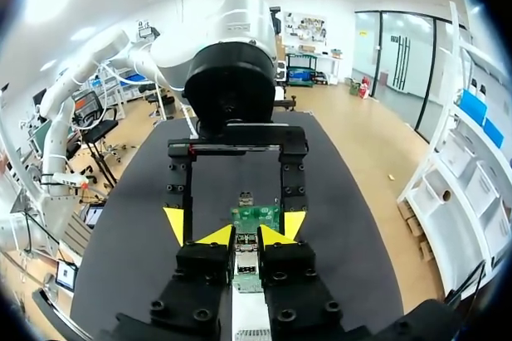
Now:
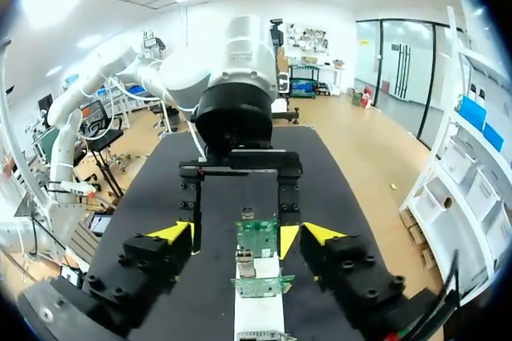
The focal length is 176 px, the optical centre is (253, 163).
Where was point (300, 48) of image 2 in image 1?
[298, 37]
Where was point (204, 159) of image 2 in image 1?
[196, 136]
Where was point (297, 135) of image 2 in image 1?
[296, 120]
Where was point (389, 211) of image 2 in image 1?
[387, 201]
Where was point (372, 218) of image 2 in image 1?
[370, 208]
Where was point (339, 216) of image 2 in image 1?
[342, 204]
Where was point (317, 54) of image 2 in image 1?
[315, 43]
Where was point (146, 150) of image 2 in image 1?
[141, 140]
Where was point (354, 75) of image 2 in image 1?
[352, 66]
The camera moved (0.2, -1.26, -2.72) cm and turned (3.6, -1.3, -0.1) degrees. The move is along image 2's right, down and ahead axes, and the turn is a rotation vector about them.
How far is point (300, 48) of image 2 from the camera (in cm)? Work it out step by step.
Same point in image 1: (298, 37)
Lens distortion: too large to triangulate
Depth by eye ≈ 319.9 cm
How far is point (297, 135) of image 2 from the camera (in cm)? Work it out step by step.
Same point in image 1: (296, 120)
Lens distortion: small
With the camera's turn undone = (296, 120) rotated by (-3.6, 1.3, 0.1) degrees = (300, 131)
Disparity in y = 131 − 135 = -4 px, too small to triangulate
Depth by eye ≈ 66.7 cm
